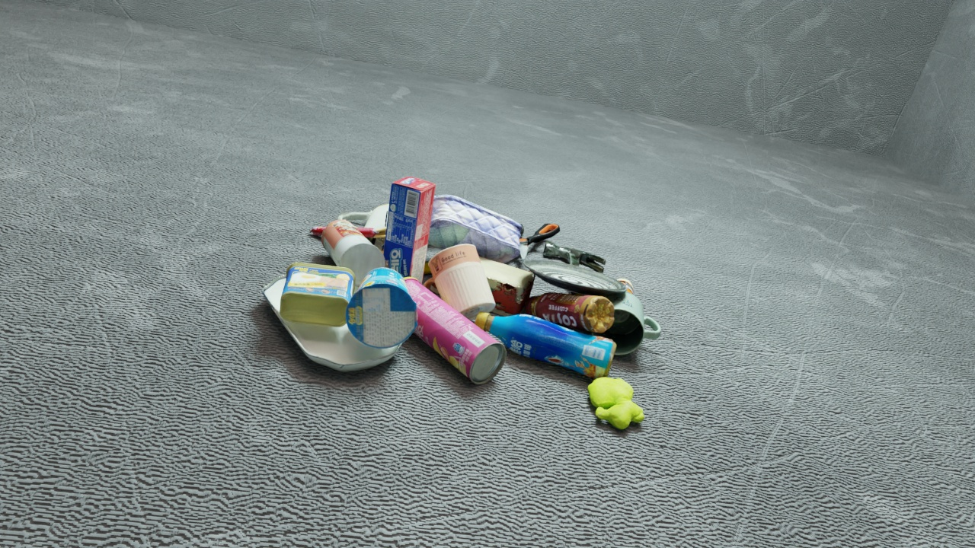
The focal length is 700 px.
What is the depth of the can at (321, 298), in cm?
101.4
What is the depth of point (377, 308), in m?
0.95
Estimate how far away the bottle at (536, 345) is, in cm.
108.1
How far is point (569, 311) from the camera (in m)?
1.11
